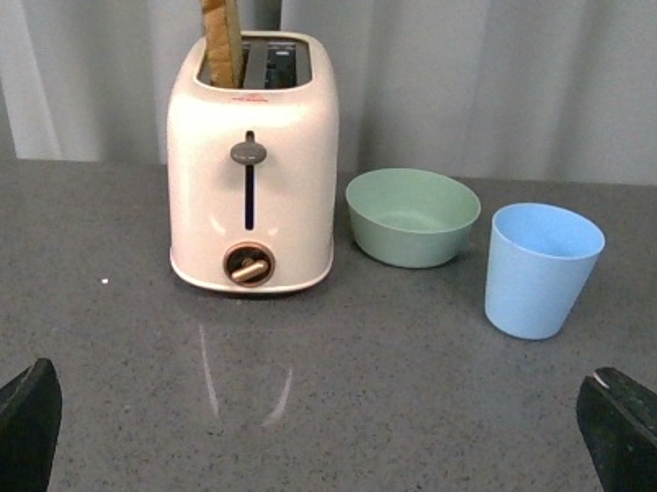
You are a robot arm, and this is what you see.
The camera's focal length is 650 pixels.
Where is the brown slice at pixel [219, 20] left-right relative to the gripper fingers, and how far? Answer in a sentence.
Centering the tool tip on the brown slice at pixel [219, 20] calls for a sideways translation of 3.5 cm left.
